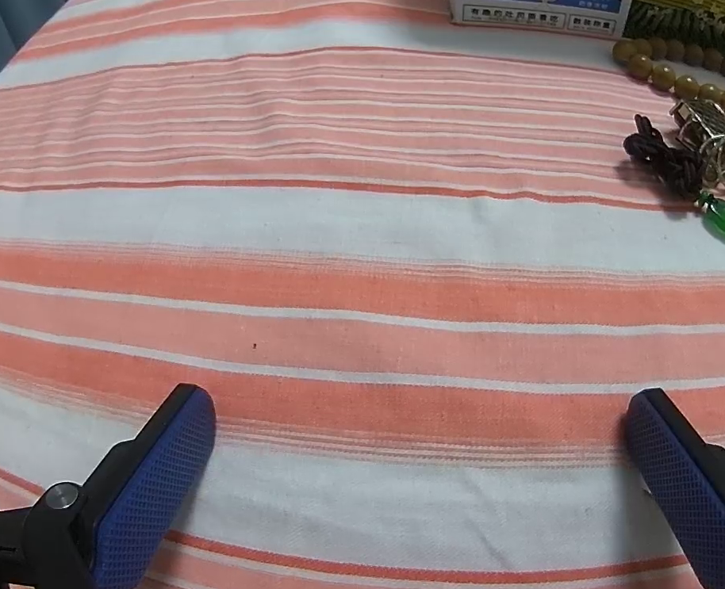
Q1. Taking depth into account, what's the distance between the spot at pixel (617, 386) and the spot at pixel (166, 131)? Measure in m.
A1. 0.182m

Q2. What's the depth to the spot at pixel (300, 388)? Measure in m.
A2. 0.120m

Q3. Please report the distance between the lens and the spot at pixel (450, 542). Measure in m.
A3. 0.097m

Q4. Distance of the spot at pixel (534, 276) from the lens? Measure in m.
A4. 0.130m

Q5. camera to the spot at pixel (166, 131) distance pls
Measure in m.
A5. 0.179m

